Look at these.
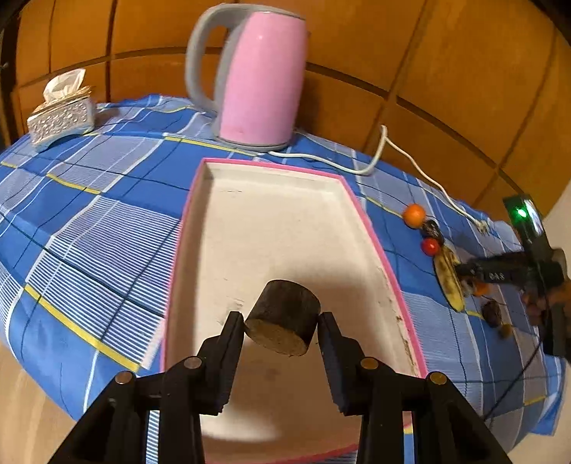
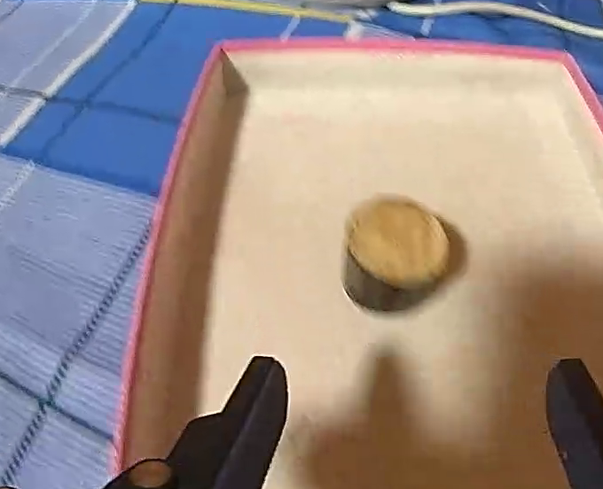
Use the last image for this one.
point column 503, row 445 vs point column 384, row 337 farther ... point column 384, row 337
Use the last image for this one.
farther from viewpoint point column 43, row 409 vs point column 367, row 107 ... point column 367, row 107
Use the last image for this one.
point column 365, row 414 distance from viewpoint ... 7 inches
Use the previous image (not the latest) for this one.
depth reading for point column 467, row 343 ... 8 inches
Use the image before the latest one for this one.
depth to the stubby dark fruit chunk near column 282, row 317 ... 4 inches
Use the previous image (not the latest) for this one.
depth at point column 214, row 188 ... 11 inches
